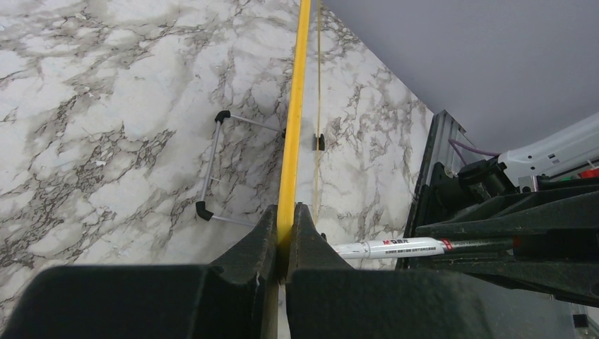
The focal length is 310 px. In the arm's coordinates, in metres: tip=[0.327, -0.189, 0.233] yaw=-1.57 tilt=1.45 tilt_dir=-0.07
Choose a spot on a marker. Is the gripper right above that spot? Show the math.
Marker: at (410, 247)
Spot straight below the gripper: (187, 291)
Error right in the image ≈ 0.070 m
Error up in the image ≈ -0.010 m, ignoring height (the point only appears above the landing spot because of the viewpoint)
Image right, in the arm's axes = (cos(yaw), sin(yaw)) = (cos(-1.57), sin(-1.57)) = (0.001, -1.000)
Image up, in the arm's axes = (-sin(yaw), cos(yaw)) = (1.000, 0.001)
Move = error right × image right + error up × image up = 0.070 × (0.001, -1.000) + (-0.010) × (1.000, 0.001) = (-0.010, -0.070) m
New position = tip + move = (0.327, -0.189) + (-0.010, -0.070) = (0.317, -0.259) m
Distance to move = √((-0.010)² + (-0.070)²) = 0.071 m
Lined up (within 0.02 m)? 0.071 ≥ 0.02, so no
